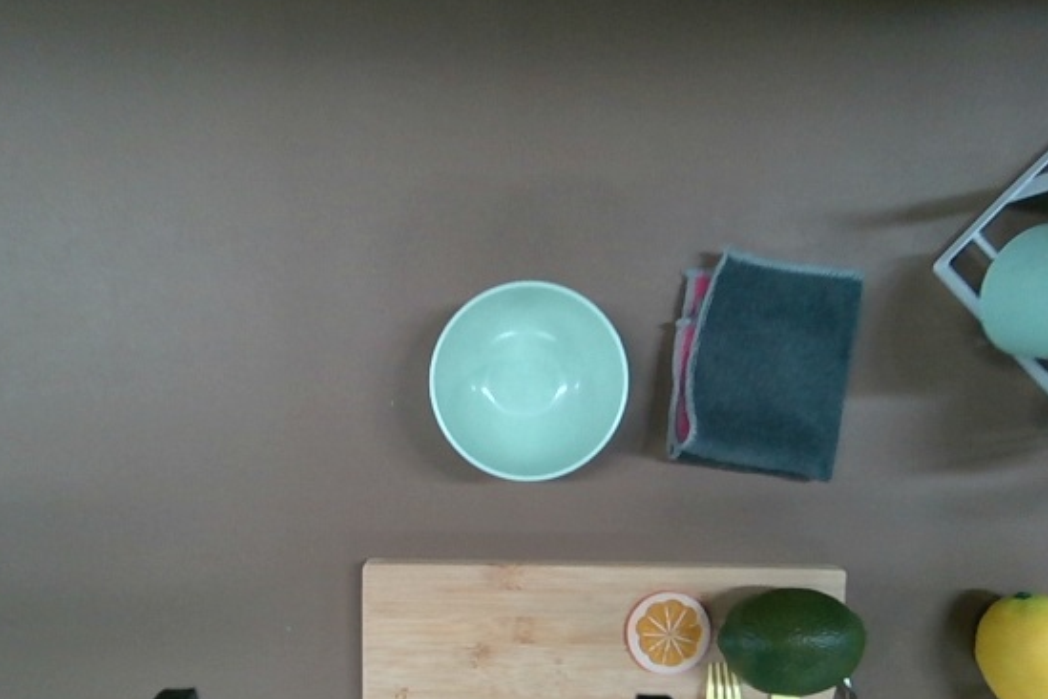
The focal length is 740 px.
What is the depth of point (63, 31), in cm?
47.4
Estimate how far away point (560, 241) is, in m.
0.49
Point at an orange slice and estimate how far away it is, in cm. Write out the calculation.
Location: (670, 631)
Endpoints: (668, 593), (668, 673)
Span in pixels = 673 - 593 = 80 px
Real span ≈ 5.6 cm
Depth = focal length × real span / span in pixels = 740 × 5.6 / 80 = 51.8 cm
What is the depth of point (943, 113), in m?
0.48
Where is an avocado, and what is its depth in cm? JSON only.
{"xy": [791, 640], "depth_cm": 44.5}
